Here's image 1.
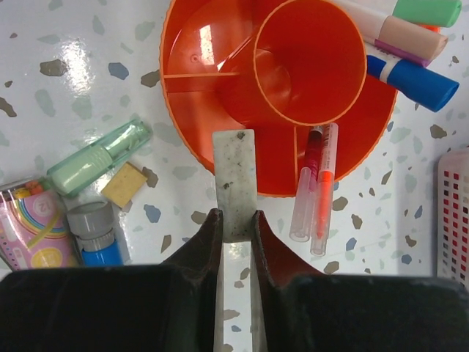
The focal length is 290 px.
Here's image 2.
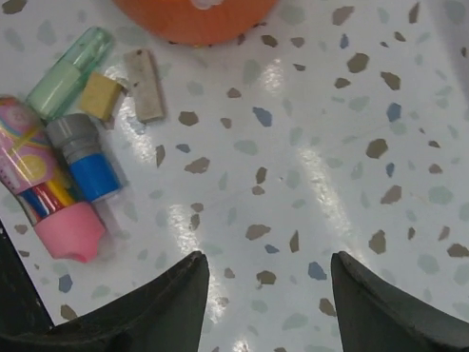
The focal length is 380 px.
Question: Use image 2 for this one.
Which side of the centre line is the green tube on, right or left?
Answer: Left.

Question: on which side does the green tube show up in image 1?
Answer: Right.

